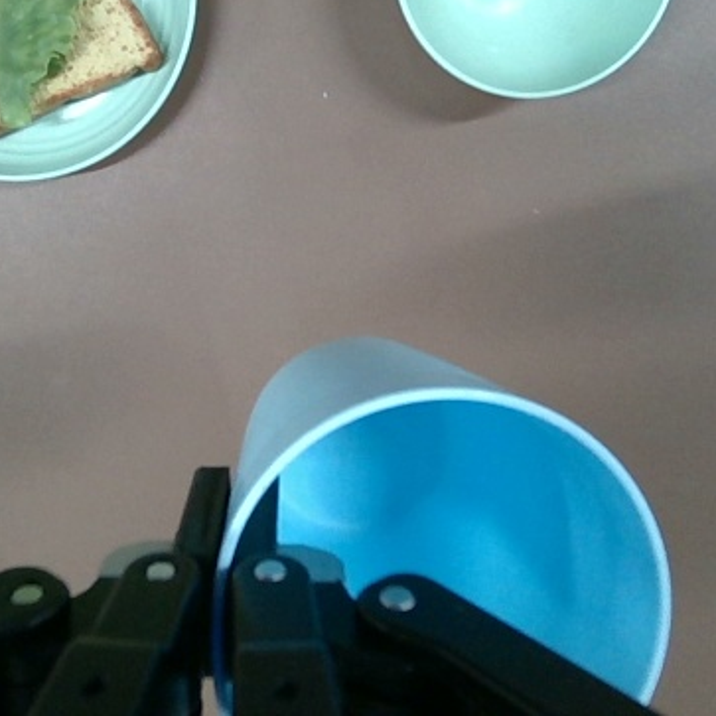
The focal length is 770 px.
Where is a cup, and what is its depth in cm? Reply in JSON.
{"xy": [415, 468], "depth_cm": 20.9}
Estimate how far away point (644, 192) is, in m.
0.43
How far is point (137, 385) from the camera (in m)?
0.45
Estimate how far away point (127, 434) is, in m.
0.46
